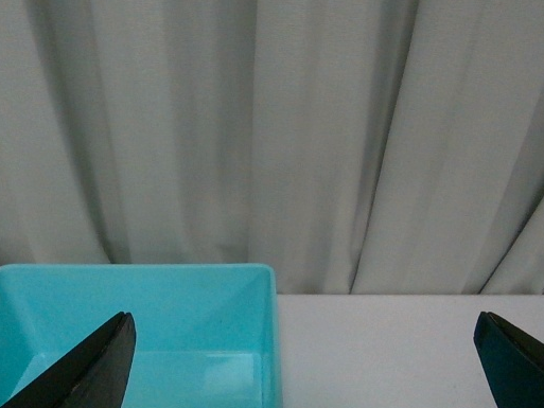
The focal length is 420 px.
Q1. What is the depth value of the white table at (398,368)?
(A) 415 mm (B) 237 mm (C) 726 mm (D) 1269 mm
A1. (A)

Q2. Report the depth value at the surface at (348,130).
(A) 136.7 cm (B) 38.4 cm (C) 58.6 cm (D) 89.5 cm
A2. (B)

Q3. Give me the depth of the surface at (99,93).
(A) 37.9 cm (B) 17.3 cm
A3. (A)

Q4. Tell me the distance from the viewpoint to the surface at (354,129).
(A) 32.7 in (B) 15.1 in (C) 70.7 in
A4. (B)

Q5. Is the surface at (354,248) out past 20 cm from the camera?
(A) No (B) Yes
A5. (B)

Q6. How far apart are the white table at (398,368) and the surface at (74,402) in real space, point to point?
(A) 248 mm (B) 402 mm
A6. (B)

